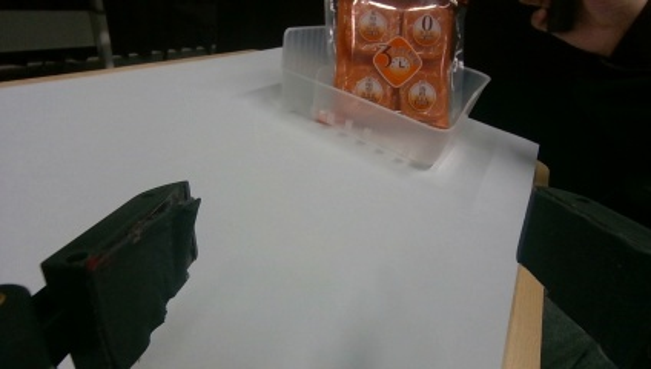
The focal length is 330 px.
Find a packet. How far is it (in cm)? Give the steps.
Position in the image: (396, 37)
Edge pixels: (335, 64), (461, 64)
Size in the image = 461 − 335 = 126 px
Physical size ≈ 15.0 cm
Depth = focal length × physical size / size in the image = 330 × 15.0 / 126 = 39.3 cm
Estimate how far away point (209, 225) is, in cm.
24.2
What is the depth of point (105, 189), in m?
0.25
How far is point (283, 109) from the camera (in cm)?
43.4
